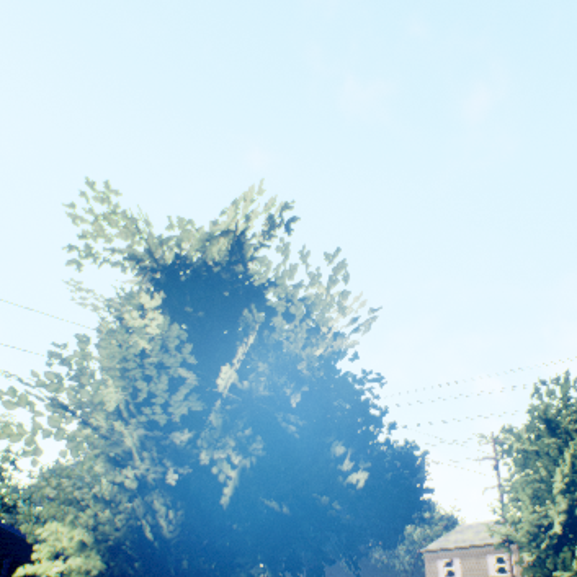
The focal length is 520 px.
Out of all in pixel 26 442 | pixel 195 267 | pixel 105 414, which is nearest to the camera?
pixel 26 442

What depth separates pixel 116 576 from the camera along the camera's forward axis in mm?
4087

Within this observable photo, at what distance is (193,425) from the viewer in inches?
194

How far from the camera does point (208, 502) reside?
455 centimetres

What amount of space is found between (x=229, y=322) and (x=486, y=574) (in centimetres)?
4299

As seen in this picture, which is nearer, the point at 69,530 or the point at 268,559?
the point at 268,559

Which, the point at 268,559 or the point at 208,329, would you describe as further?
the point at 208,329

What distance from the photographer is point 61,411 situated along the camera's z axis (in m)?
4.33

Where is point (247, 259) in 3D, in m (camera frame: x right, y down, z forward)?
(-0.44, -0.26, 6.09)

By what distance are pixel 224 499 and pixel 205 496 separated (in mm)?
968

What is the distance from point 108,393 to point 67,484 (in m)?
0.95

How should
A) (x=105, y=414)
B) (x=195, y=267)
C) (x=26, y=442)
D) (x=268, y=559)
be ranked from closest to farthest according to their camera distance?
1. (x=268, y=559)
2. (x=26, y=442)
3. (x=105, y=414)
4. (x=195, y=267)

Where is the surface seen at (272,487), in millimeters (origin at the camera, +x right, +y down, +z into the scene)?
(-148, 1798, 4442)

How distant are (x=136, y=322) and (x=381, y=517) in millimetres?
70735

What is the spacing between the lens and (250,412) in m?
4.39

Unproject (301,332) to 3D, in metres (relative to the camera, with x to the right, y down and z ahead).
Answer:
(0.11, 0.39, 4.15)

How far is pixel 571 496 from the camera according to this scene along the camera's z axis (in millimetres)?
8527

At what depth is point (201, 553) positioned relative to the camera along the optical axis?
392cm

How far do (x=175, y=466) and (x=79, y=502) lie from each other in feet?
4.85

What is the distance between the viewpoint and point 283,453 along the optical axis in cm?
473

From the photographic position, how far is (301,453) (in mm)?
4687

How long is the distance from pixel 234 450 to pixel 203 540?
998 mm

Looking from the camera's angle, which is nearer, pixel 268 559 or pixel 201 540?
pixel 268 559
